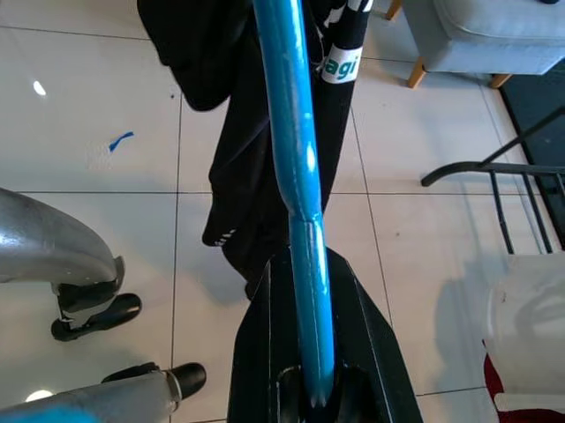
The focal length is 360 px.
**Question:** What distance is there between the surface at (467, 229) and the surface at (65, 314)?
**Answer:** Approx. 103.0 cm.

**Question:** What distance is there between the surface at (316, 312) and the surface at (289, 371)?
**Answer:** Approx. 1.3 cm.

**Question:** What distance is there between the surface at (39, 204) and the surface at (312, 257)?
**Answer:** Approx. 41.8 cm.

**Question:** How far away does the surface at (526, 39) sit from the point where this was shot?
**Answer:** Approx. 99.0 cm.

**Question:** Check whether the distance from the camera to the surface at (289, 371) exceeds 3 cm. Answer yes or no.
**Answer:** Yes.

**Question:** Which sits closer to the camera, the surface at (312, 257) or the surface at (39, 204), in this frame?
**Answer:** The surface at (312, 257).

**Question:** For this image, determine the depth of the surface at (316, 312).
**Answer:** Approx. 6.2 cm.

